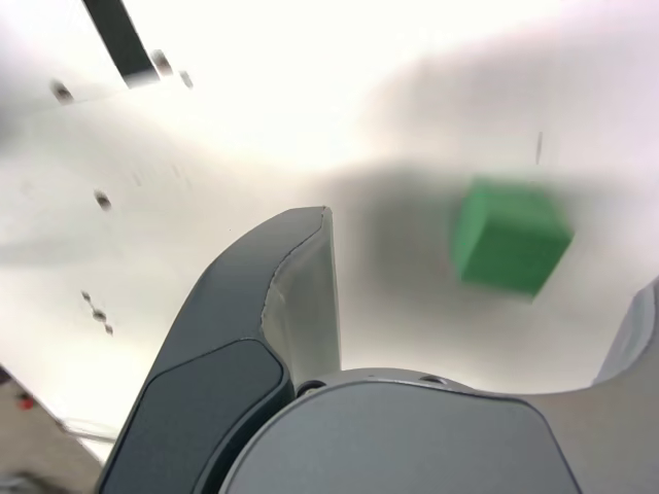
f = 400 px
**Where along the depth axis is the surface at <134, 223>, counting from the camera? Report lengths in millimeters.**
262 mm

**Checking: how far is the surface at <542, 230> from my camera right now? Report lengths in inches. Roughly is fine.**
7 in

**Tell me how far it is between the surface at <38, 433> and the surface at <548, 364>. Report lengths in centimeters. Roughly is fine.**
235 cm

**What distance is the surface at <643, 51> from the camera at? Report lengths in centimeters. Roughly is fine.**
17 cm

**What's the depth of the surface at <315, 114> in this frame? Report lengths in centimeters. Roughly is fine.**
20 cm

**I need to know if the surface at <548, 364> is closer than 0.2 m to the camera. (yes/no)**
no

